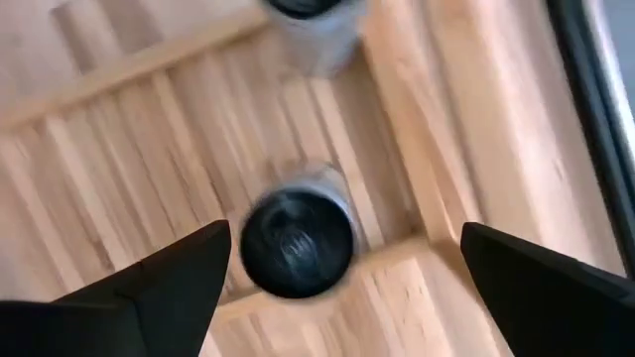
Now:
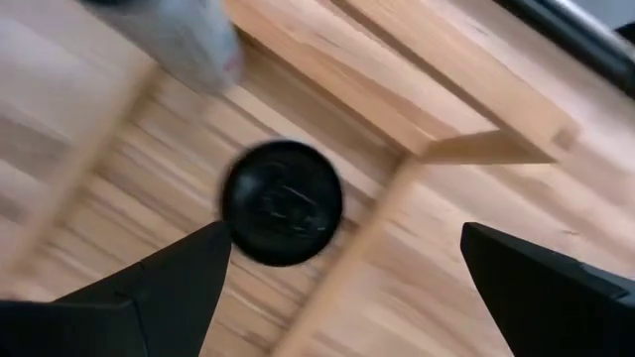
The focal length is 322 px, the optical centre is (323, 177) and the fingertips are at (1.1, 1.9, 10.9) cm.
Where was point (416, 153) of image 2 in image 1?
[429, 234]
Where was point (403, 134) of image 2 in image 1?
[429, 209]
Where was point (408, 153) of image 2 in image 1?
[423, 230]
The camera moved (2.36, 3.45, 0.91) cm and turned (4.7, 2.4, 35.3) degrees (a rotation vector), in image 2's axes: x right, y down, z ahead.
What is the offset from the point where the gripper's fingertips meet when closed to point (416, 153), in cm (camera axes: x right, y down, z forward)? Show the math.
Match in image 1: (429, 234)
Lens distortion: small
With the camera's turn undone = (429, 234) rotated by (-4.7, -2.4, -35.3) degrees = (437, 191)
Parallax in y = 191 - 153 = 38 px
Pixels from centre = 191 - 177 = 14 px
Depth = (focal length * move down - pixels from centre * move ahead) / parallax = (322 * 3.45 - 14 * 0.91) / 38 = (1110.9 - 12.74) / 38 = 1098.16 / 38 = 28.9 cm
Right of the camera = (x - centre x) * depth / focal length = (416 - 323) * 28.9 / 322 = 8.3 cm
Down from the camera = (y - centre y) * depth / focal length = (153 - 177) * 28.9 / 322 = -2.2 cm
From the fingertips = (right, down, depth) - fingertips = (8.3, -2.2, 28.9) - (1.1, 1.9, 10.9) = (7.2, -4.1, 18.0) cm
Is that point where the fingertips would close? no
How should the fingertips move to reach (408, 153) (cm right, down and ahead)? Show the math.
Match in image 1: (423, 230)
Lens distortion: small
With the camera's turn undone = (423, 230) rotated by (-4.7, -2.4, -35.3) degrees = (430, 191)
Parallax in y = 191 - 153 = 38 px
Pixels from centre = 191 - 177 = 14 px
Depth = (focal length * move down - pixels from centre * move ahead) / parallax = (322 * 3.45 - 14 * 0.91) / 38 = (1110.9 - 12.74) / 38 = 1098.16 / 38 = 28.9 cm
Right of the camera = (x - centre x) * depth / focal length = (408 - 323) * 28.9 / 322 = 7.6 cm
Down from the camera = (y - centre y) * depth / focal length = (153 - 177) * 28.9 / 322 = -2.2 cm
From the fingertips = (right, down, depth) - fingertips = (7.6, -2.2, 28.9) - (1.1, 1.9, 10.9) = (6.5, -4.1, 18.0) cm
Is that point where the fingertips would close? no
